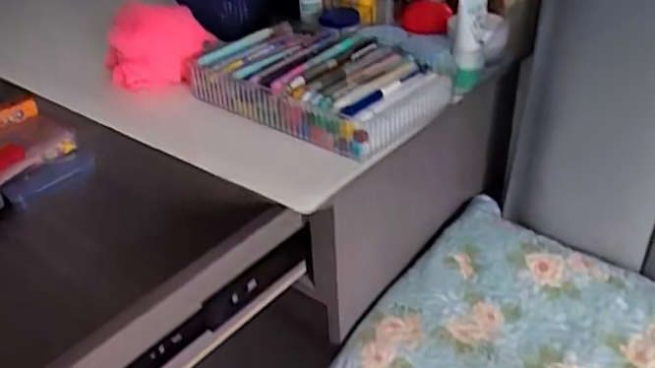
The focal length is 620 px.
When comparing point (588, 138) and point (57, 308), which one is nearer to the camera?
point (57, 308)

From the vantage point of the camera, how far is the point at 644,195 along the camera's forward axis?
82.4 centimetres

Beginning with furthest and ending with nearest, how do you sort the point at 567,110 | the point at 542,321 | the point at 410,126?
the point at 567,110 → the point at 542,321 → the point at 410,126

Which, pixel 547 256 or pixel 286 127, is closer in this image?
pixel 286 127

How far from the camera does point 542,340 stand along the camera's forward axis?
2.120 feet

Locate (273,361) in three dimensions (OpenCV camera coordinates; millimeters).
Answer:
(-118, 391, 1372)

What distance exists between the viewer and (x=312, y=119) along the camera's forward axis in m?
0.62

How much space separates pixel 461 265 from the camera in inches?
28.71

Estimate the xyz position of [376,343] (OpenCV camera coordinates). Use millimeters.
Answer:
(52, 171, 667)

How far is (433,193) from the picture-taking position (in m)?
0.74

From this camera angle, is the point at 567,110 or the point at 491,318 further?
the point at 567,110

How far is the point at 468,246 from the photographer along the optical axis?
2.456 feet

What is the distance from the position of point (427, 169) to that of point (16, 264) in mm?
480

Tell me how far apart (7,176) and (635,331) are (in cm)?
79.7

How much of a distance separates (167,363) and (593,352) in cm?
41.9

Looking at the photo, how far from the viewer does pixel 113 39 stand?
788 mm

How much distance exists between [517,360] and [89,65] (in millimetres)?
650

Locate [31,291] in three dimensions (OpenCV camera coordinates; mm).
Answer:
(-334, 122, 703)

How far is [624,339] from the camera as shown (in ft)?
2.10

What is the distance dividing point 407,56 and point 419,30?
9.0 centimetres

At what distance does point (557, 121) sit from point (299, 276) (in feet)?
1.21

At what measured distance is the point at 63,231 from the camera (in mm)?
742

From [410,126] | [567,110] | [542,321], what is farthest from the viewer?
[567,110]
